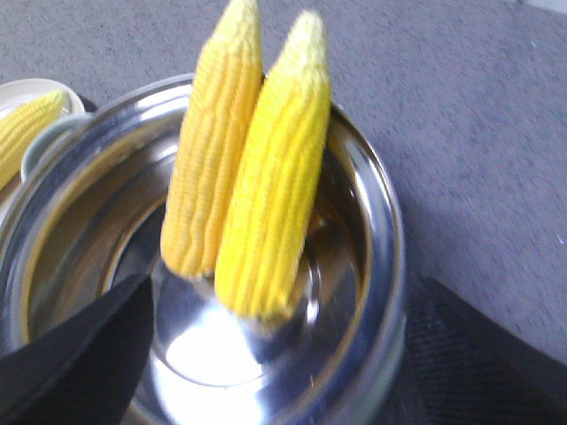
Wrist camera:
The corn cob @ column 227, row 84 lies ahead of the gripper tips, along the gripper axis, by 16 cm.
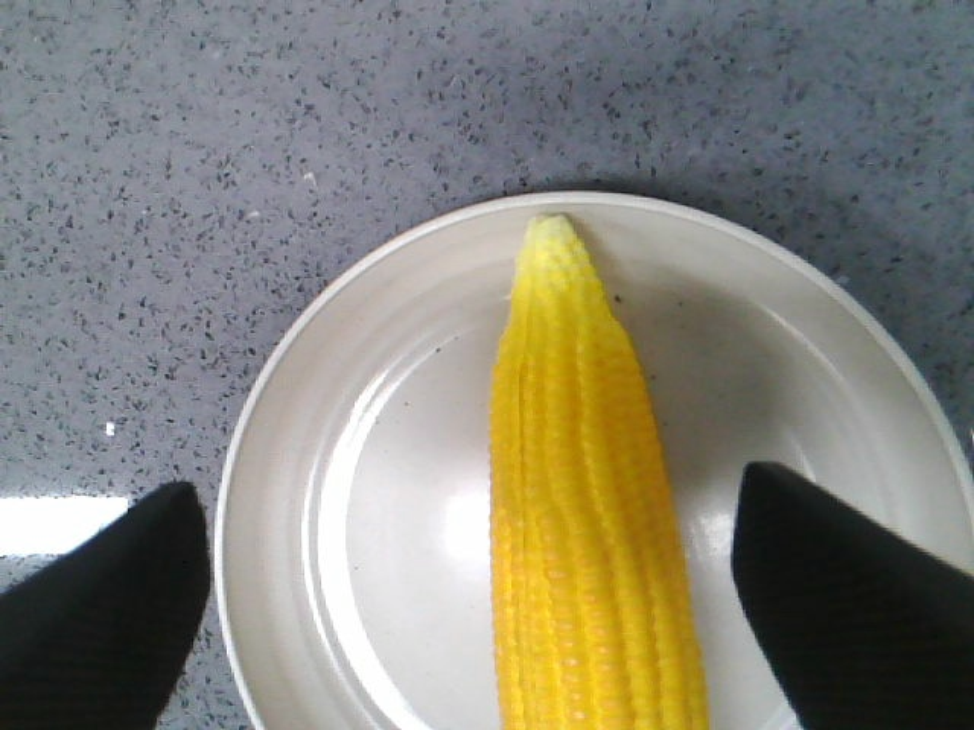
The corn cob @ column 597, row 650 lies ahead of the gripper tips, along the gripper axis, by 3 cm.
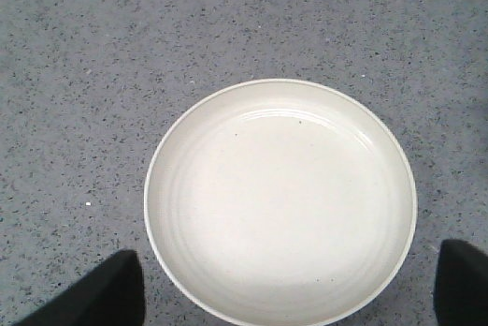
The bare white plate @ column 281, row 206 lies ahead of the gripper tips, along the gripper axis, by 21 cm.
